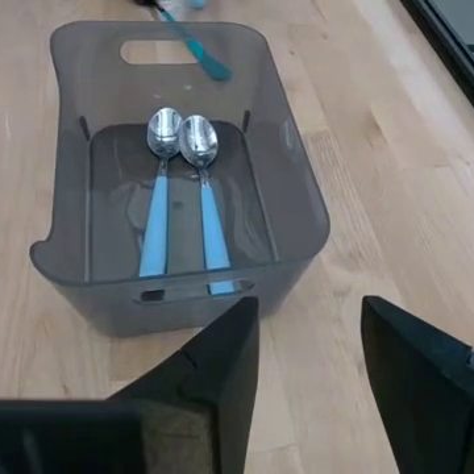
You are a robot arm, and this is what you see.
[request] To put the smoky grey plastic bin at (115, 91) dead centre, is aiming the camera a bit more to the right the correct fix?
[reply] No
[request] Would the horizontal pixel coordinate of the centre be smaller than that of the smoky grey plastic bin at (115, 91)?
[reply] No
